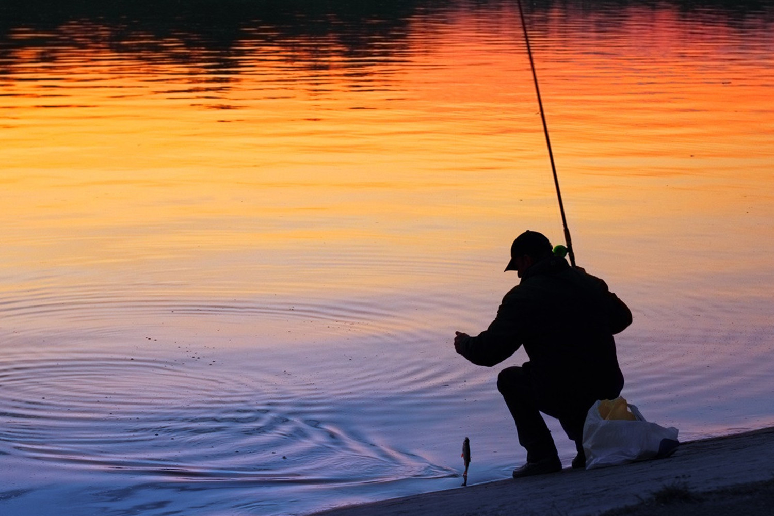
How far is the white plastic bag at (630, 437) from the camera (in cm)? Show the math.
Edges: (582, 432), (678, 432)
Actual span ≈ 38.4 cm
Span in pixels = 678 - 582 = 96 px
Focal length ≈ 2540 px
Depth = focal length · actual span / span in pixels = 2540 · 38.4 / 96 = 1016.0 cm
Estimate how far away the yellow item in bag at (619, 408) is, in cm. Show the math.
Edges: (597, 408), (630, 409)
Actual span ≈ 13.4 cm
Span in pixels = √((630 - 597)² + (409 - 408)²) = 33 px
Depth = focal length · actual span / span in pixels = 2540 · 13.4 / 33 = 1031.4 cm
